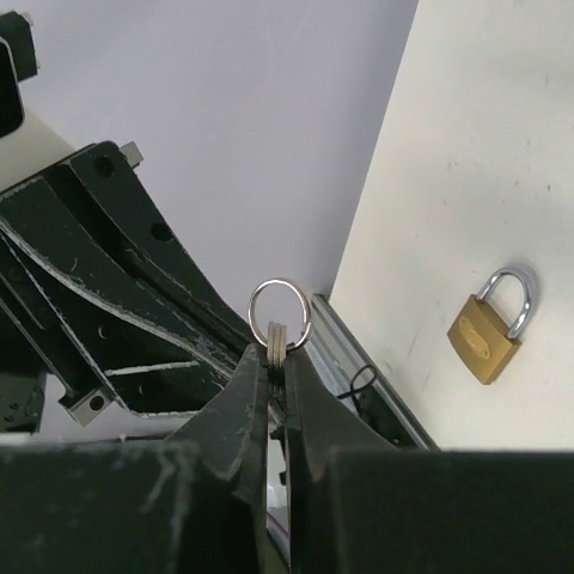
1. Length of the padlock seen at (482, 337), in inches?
3.9 inches.
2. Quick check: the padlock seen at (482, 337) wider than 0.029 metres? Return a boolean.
True
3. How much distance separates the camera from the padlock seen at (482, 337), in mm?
456 millimetres.
